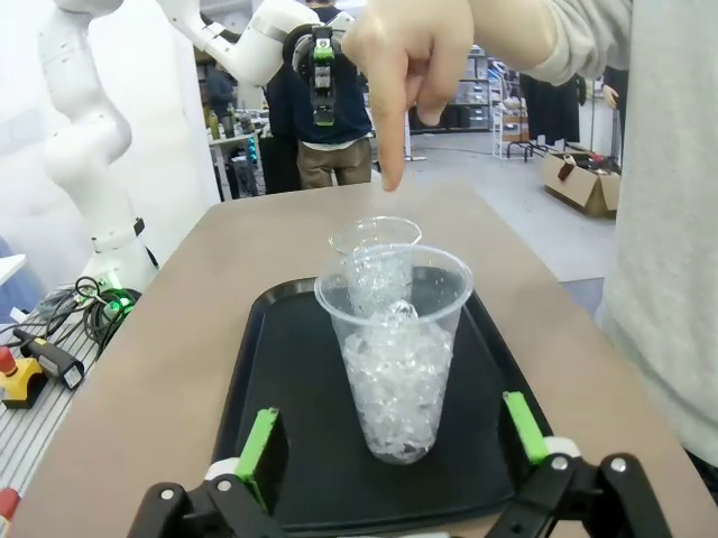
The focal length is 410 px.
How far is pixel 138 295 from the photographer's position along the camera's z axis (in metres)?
0.733

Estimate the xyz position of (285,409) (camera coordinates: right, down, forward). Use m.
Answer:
(-0.057, 0.109, 0.334)

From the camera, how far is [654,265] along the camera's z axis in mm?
310

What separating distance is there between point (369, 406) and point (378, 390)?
0.020 metres

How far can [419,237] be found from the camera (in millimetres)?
622

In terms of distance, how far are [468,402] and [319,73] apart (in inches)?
17.65

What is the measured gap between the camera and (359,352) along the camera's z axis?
0.221m

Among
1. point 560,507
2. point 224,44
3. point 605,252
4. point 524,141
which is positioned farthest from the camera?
point 524,141

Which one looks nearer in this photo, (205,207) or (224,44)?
(224,44)

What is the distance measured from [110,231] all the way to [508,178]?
3642mm

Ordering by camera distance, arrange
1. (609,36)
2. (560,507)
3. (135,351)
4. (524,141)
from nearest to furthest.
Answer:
(560,507) < (609,36) < (135,351) < (524,141)

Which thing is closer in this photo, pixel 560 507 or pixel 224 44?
pixel 560 507

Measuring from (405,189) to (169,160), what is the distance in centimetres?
129.8

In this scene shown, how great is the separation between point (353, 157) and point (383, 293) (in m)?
1.700

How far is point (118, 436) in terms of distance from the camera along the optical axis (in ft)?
1.039

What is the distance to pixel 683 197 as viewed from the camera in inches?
10.00

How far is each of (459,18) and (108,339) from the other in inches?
28.08

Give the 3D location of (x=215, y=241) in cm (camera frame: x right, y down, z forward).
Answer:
(-24.6, -7.3, 71.0)

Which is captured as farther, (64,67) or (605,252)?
(605,252)

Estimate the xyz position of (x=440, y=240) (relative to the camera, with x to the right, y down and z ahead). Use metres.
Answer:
(0.132, -0.062, 0.601)

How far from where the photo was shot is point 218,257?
64.2cm

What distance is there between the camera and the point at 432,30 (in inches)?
8.20

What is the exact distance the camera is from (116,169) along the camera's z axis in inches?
64.78
